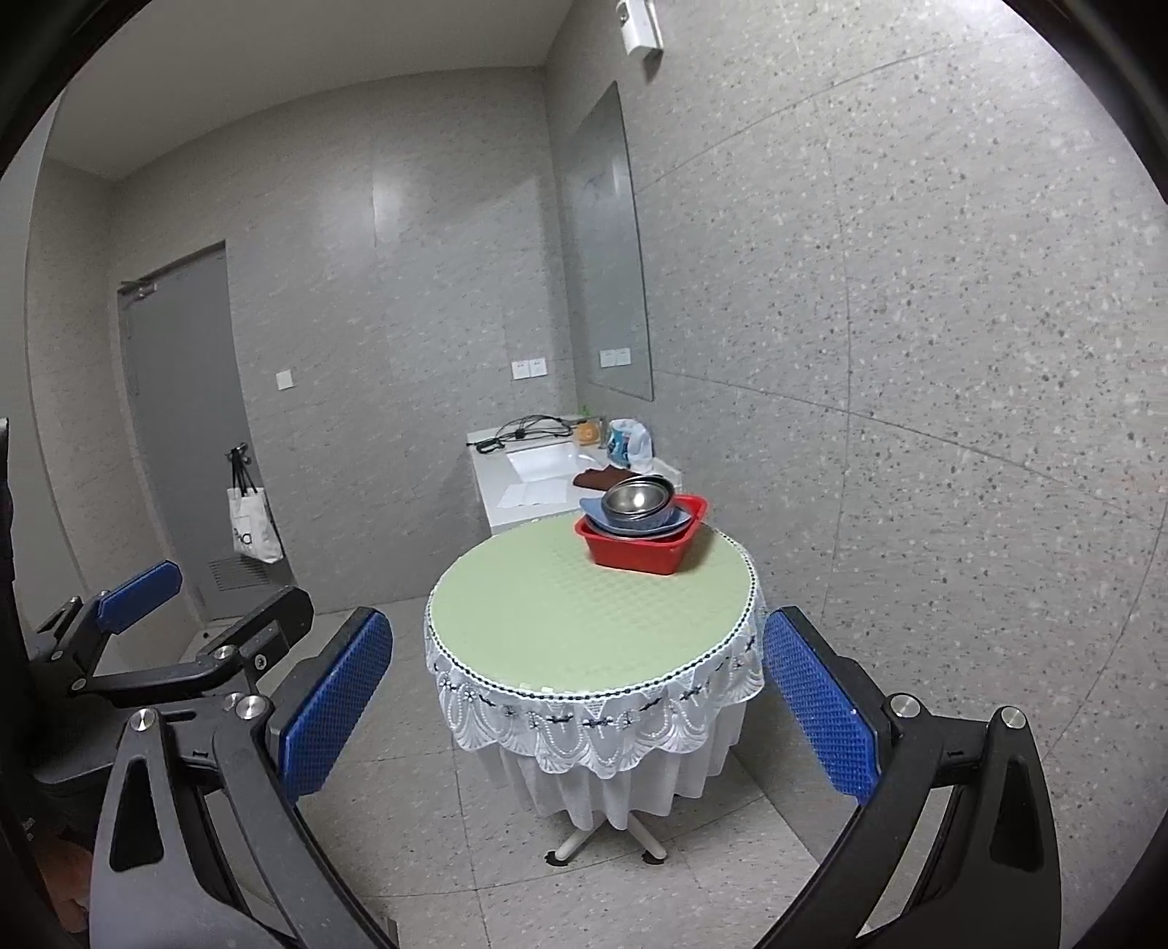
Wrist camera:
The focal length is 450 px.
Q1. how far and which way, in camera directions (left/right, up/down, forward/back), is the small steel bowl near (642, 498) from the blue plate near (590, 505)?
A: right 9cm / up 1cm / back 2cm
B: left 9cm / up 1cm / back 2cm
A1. A

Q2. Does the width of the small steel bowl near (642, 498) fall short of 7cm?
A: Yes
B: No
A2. B

